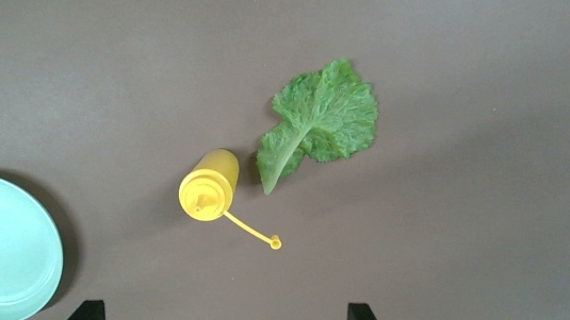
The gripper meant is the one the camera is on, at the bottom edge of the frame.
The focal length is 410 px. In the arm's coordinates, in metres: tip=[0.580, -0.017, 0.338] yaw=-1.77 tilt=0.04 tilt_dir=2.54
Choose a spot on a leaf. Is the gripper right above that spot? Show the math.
Leaf: at (326, 107)
Where the gripper would land: (250, 168)
Error right in the image ≈ 0.089 m
Error up in the image ≈ 0.072 m
Image right, in the arm's axes = (cos(yaw), sin(yaw)) = (cos(-1.77), sin(-1.77)) = (-0.198, -0.980)
Image up, in the arm's axes = (-sin(yaw), cos(yaw)) = (0.980, -0.198)
Move = error right · image right + error up · image up = 0.089 · (-0.198, -0.980) + 0.072 · (0.980, -0.198) = (0.053, -0.101) m
Target = tip + move = (0.580, -0.017) + (0.053, -0.101) = (0.633, -0.118) m
Distance to move = √(0.053² + (-0.101)²) = 0.114 m
Lined up (within 0.02 m)? 0.114 ≥ 0.02, so no
